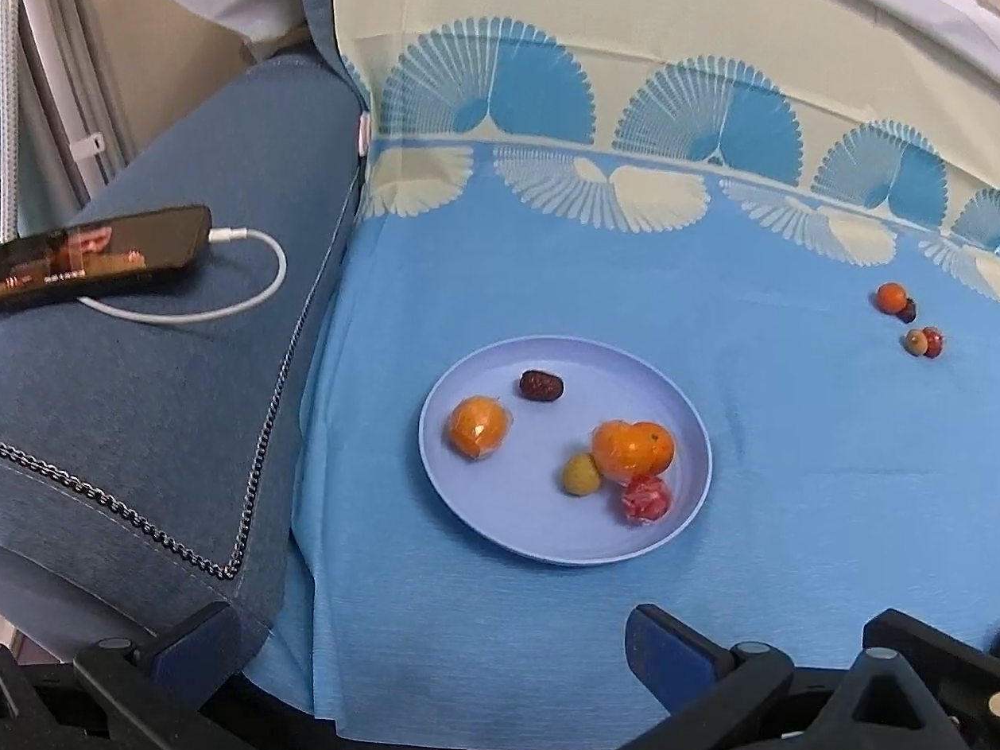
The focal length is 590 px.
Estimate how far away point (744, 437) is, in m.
0.411
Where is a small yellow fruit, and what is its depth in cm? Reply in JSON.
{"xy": [580, 477], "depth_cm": 37.0}
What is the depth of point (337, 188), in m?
0.556
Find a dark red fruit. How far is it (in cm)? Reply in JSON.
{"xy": [536, 384], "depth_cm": 42.6}
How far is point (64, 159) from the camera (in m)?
0.658
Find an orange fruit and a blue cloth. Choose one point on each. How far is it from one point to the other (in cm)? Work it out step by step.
Orange fruit: at (478, 424), depth ≈ 38.4 cm
Blue cloth: at (872, 470), depth ≈ 38.3 cm
Offset across the image ≈ 32.6 cm
Depth offset = 38.4 - 38.3 = 0.1 cm
Total distance = √(offset across the image² + depth offset²) = √(32.6² + 0.1²) = 32.6 cm
